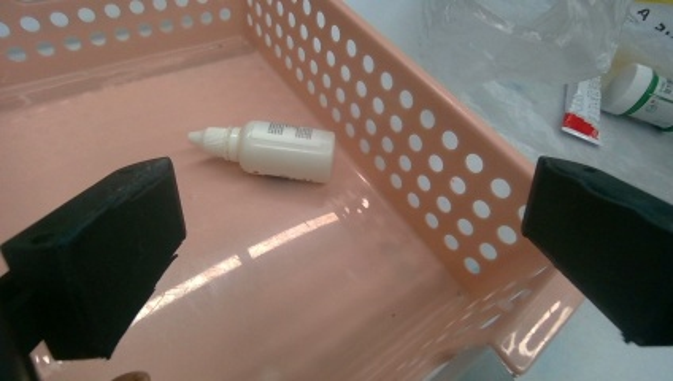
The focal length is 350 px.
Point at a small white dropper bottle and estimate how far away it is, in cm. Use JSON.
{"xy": [278, 150], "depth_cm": 18.9}
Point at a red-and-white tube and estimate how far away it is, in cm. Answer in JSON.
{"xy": [581, 111], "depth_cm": 27.8}
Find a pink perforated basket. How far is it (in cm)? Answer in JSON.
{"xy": [413, 119], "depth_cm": 16.6}
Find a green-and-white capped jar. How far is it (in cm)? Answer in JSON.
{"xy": [643, 96], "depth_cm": 27.1}
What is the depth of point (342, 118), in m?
0.214
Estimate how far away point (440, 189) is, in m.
0.169
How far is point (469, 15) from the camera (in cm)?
35.4
